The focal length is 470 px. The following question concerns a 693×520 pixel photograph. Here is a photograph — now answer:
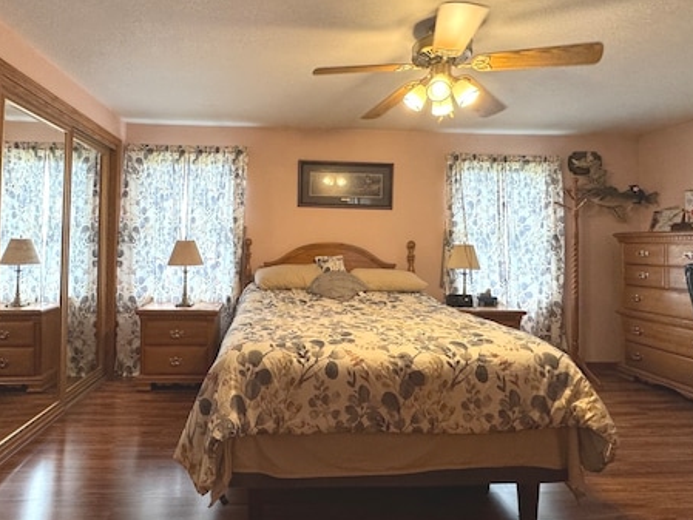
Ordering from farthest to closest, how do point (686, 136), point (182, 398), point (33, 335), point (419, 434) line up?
point (686, 136) → point (182, 398) → point (33, 335) → point (419, 434)

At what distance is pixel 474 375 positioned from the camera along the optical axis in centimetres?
207

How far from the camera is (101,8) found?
2.06 metres

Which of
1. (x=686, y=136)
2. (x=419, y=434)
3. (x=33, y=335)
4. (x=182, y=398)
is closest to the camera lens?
(x=419, y=434)

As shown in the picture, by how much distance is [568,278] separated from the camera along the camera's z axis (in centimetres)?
480

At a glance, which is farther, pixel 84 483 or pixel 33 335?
pixel 33 335

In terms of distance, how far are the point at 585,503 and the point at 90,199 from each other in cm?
380

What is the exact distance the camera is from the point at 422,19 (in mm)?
2271

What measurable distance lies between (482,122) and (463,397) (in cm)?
303

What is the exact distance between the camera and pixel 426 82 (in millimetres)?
2294

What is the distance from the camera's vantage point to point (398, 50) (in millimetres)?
2648

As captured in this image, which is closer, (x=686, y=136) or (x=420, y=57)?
(x=420, y=57)

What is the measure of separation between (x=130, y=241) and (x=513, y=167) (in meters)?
3.69

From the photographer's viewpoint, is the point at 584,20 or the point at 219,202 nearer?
the point at 584,20

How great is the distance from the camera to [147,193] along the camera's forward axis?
4.09m

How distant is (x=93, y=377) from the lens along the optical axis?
3764mm

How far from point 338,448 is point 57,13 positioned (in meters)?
2.43

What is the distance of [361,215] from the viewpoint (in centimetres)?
454

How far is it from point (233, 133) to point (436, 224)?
2142mm

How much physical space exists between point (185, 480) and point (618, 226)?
15.0 feet

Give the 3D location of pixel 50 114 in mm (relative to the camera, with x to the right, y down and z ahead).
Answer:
(-1890, -925, 2727)

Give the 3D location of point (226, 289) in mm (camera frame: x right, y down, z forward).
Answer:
(-1125, 266, 4243)

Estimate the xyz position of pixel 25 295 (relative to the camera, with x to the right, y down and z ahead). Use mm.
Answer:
(-2036, 226, 2761)
